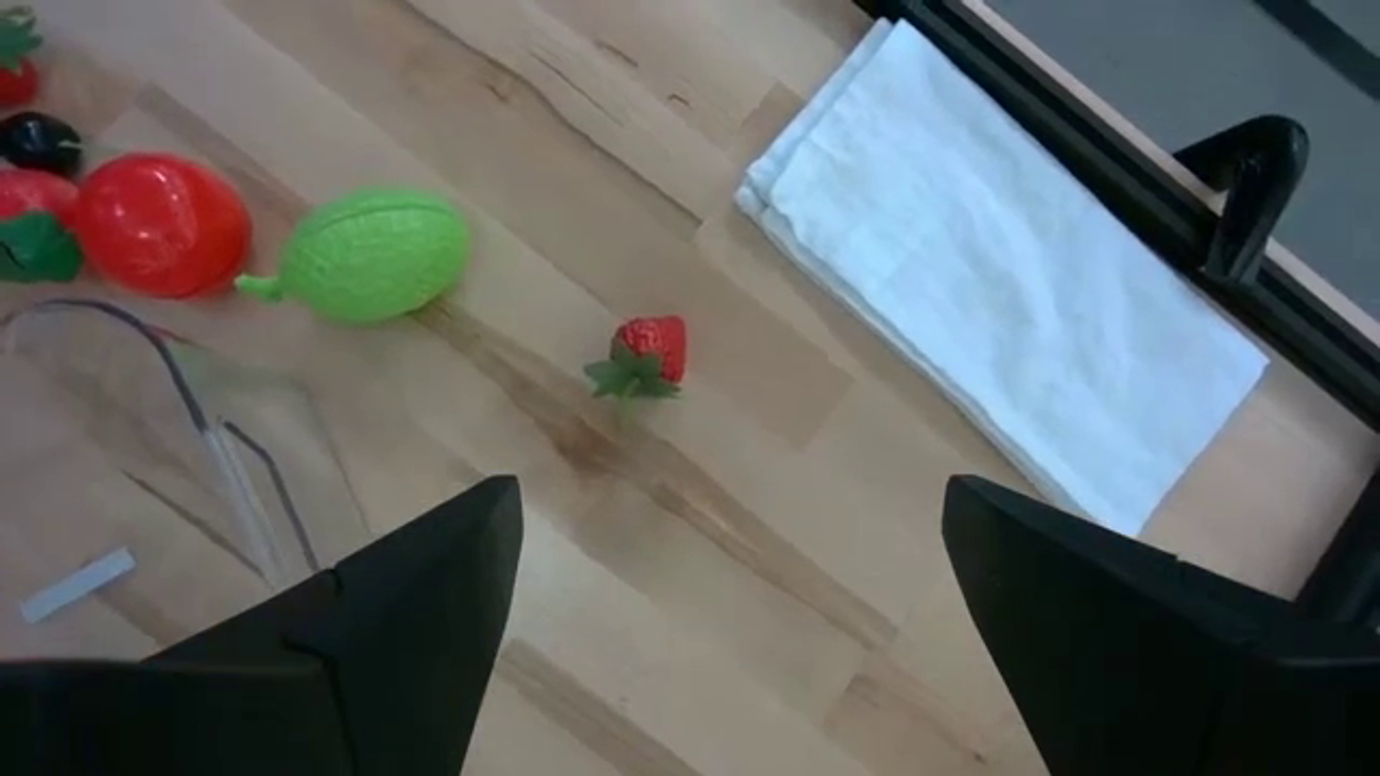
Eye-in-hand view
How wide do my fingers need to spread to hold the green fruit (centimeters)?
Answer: 5
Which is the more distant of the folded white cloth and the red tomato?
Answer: folded white cloth
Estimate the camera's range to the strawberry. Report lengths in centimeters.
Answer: 27
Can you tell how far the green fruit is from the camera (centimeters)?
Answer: 26
